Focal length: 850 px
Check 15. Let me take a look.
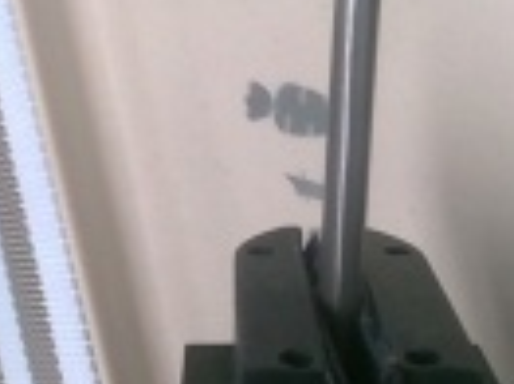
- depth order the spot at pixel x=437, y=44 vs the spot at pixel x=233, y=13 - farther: spot at pixel x=233, y=13
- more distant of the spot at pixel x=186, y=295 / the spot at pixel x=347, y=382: spot at pixel x=186, y=295
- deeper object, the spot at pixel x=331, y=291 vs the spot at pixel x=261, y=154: spot at pixel x=261, y=154
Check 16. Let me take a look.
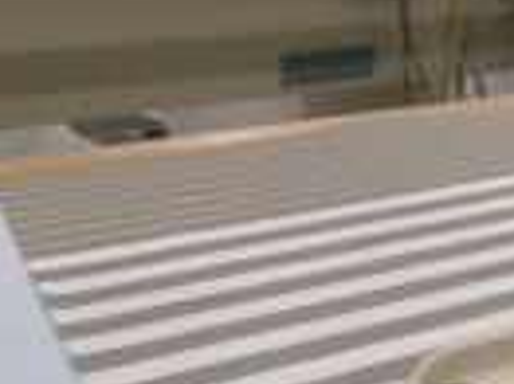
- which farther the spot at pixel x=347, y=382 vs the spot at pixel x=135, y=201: spot at pixel x=135, y=201
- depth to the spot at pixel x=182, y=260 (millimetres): 354
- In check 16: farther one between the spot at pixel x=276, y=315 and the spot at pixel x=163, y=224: spot at pixel x=163, y=224
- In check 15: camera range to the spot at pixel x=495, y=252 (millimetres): 125
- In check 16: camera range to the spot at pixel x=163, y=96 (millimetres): 1586
